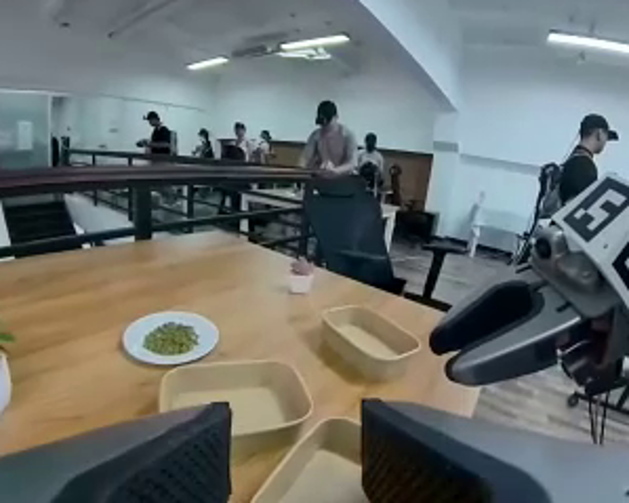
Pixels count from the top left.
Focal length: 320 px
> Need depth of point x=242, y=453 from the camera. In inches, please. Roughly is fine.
about 12 in
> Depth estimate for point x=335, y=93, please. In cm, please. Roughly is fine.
about 540 cm
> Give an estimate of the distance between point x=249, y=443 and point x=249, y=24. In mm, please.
about 5973 mm
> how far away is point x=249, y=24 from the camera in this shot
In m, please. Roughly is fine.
about 4.58 m
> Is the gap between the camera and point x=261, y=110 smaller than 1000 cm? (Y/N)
Y
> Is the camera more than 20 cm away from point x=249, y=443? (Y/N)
Y
